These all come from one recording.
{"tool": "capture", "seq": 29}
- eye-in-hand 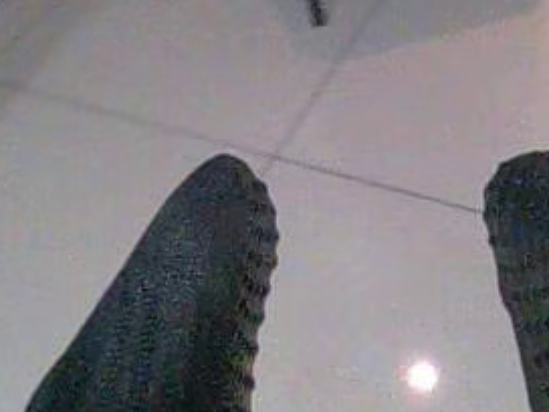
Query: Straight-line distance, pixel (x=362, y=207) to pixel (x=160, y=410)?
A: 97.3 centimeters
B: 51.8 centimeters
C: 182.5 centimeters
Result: A
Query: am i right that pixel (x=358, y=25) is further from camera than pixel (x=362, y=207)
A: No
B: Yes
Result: B
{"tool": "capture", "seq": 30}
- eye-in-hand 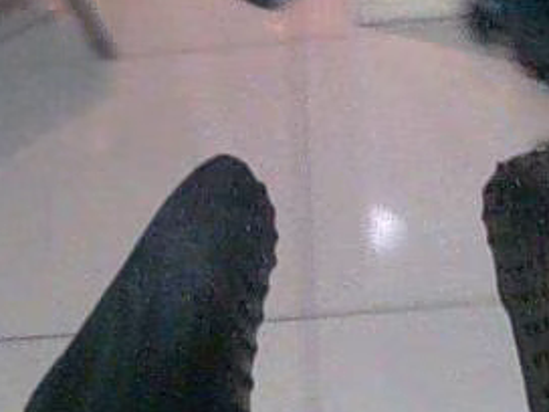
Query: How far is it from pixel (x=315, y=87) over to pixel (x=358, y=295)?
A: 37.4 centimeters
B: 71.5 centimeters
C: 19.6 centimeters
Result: A
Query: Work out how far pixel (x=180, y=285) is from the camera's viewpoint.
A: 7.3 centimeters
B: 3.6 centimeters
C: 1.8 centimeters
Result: A
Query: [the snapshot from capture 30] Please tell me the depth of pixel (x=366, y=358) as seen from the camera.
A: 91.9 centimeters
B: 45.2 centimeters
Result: A
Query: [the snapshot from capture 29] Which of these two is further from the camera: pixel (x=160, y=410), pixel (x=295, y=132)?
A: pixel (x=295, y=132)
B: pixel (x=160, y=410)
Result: A
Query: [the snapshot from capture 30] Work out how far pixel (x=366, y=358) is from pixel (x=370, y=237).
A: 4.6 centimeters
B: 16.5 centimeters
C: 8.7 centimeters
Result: B
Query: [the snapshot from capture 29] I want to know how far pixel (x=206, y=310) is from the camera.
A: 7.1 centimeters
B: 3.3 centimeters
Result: A
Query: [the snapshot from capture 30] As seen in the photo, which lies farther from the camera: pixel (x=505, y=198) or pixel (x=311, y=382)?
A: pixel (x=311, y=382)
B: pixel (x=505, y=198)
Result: A
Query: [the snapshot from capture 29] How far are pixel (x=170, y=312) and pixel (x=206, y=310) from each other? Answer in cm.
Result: 0.3 centimeters
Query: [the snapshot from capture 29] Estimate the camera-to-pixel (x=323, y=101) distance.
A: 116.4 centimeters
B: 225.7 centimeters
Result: A
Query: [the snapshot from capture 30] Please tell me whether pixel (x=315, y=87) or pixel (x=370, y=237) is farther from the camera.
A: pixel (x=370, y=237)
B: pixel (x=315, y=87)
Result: B
